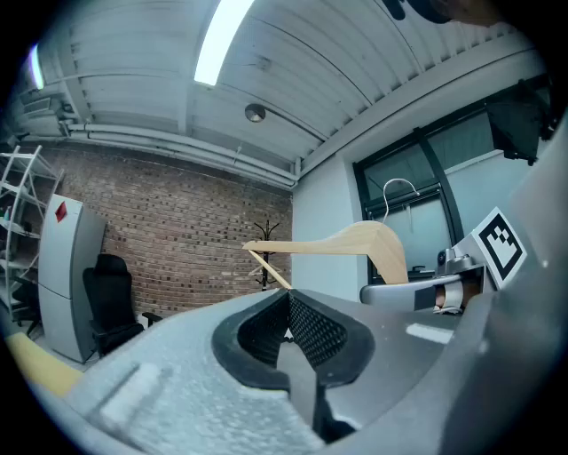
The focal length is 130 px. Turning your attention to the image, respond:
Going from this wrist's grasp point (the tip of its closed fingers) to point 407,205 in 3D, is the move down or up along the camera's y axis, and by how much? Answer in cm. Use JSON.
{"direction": "up", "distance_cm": 24.9}

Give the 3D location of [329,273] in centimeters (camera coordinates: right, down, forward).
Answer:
(48.6, 54.2, 142.3)

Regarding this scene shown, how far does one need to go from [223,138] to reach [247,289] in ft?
6.767

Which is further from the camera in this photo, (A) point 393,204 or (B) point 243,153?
(B) point 243,153

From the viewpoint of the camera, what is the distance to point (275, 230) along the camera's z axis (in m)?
2.022

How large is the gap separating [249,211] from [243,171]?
1.910 feet

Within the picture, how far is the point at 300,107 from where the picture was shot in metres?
1.189

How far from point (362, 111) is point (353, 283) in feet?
6.199

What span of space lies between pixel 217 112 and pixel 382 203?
2110 millimetres

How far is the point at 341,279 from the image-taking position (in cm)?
128.3

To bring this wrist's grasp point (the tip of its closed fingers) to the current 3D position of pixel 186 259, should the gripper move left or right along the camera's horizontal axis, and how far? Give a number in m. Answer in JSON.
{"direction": "left", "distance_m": 1.145}

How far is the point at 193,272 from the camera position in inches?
51.49

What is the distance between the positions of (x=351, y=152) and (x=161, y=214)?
2.400 meters

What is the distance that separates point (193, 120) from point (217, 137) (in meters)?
0.389

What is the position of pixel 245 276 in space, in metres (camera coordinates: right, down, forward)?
(-0.533, 0.671, 1.636)

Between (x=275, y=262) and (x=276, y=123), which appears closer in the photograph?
(x=276, y=123)

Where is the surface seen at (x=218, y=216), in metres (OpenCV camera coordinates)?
(-0.866, -0.113, 1.605)

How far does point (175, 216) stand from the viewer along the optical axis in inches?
51.47

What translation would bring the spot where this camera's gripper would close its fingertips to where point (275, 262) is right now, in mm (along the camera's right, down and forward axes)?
(-167, 493, 1798)

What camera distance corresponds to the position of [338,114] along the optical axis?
122.6cm

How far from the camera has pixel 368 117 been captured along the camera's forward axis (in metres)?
1.105

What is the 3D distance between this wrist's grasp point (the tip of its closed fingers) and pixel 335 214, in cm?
150.7

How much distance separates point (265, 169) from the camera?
1.754 metres

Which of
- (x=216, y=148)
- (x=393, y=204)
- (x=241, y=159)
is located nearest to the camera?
(x=393, y=204)

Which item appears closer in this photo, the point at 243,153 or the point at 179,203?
the point at 179,203

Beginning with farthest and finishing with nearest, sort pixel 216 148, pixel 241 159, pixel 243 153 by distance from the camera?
pixel 243 153
pixel 241 159
pixel 216 148

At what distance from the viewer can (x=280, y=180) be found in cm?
193.4
